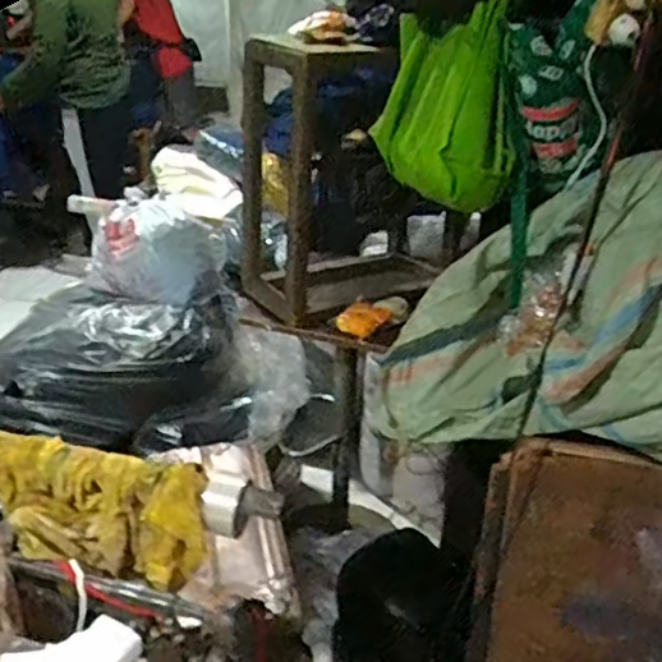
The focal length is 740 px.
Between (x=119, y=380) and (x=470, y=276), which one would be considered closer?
(x=470, y=276)

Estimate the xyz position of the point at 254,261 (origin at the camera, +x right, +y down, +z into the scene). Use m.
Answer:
(-0.173, -0.159, 1.684)

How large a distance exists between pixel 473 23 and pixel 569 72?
177mm

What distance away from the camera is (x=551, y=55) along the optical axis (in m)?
1.03

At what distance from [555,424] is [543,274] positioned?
23.9 centimetres

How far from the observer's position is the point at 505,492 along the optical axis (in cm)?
127.0

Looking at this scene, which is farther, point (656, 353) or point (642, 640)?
point (642, 640)

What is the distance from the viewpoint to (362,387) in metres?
2.11

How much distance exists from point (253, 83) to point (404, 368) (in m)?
0.68

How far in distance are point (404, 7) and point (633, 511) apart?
0.90m

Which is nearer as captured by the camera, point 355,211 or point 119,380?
point 119,380

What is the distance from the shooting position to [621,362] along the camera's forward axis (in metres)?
1.03

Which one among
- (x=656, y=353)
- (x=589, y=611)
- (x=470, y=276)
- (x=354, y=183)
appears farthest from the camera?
(x=354, y=183)

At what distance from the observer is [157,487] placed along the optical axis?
1025mm

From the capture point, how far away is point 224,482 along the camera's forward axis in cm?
104.7

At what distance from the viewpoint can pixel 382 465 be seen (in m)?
2.26

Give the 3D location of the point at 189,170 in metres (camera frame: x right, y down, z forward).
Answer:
(-0.538, -0.611, 2.815)

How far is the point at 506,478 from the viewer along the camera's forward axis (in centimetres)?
125.8

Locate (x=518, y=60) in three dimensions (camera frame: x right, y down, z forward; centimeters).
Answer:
(26.5, -38.3, 104.3)

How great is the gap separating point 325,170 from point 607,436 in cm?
100.9

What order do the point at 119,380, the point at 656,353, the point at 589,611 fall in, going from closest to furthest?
1. the point at 656,353
2. the point at 589,611
3. the point at 119,380

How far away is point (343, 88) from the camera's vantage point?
1.64 m

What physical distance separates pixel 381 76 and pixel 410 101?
1.140ft
